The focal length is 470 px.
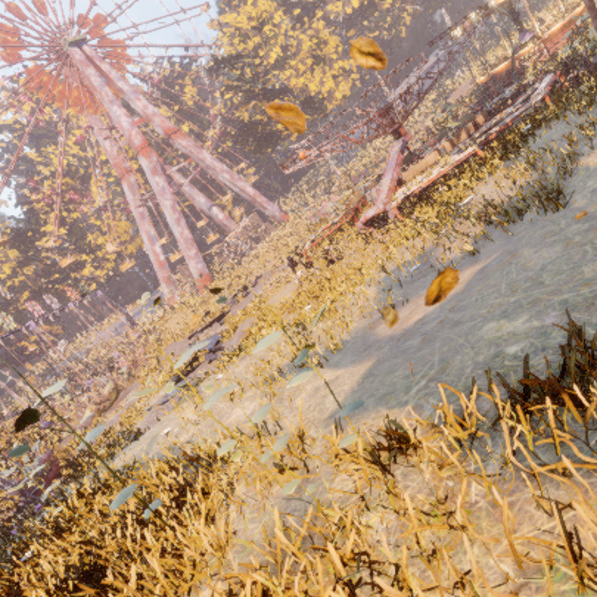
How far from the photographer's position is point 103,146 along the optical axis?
2213 inches

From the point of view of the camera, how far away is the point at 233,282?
38.6m

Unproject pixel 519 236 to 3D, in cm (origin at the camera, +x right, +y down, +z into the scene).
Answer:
(359, -96, 759)

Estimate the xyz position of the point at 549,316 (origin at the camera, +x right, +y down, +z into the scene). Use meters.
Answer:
(2.43, 0.19, 4.42)

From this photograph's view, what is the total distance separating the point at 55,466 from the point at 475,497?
19397 millimetres

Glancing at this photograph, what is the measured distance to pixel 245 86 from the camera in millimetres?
50820

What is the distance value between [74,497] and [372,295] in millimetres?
6873

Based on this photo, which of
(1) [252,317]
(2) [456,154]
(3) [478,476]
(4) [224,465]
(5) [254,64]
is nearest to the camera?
(3) [478,476]

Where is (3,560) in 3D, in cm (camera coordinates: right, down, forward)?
(-575, 517, 904)

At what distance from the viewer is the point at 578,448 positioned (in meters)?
2.77

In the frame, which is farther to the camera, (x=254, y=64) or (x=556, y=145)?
(x=254, y=64)

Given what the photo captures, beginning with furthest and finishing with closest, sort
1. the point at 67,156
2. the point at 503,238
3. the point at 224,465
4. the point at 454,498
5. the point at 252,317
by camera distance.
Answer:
the point at 67,156 > the point at 252,317 > the point at 503,238 > the point at 224,465 > the point at 454,498

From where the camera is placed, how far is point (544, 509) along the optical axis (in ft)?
8.14

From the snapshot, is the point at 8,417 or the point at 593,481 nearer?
the point at 593,481

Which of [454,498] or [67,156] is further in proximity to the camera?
[67,156]

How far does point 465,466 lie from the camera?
327cm

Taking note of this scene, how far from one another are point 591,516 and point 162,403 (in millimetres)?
16921

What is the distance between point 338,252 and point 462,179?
5.89m

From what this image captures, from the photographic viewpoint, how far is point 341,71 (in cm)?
5099

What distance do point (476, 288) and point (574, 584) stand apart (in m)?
5.05

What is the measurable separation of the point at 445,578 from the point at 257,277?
105ft

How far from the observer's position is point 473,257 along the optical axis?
8559 millimetres

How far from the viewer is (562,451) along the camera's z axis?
283 cm
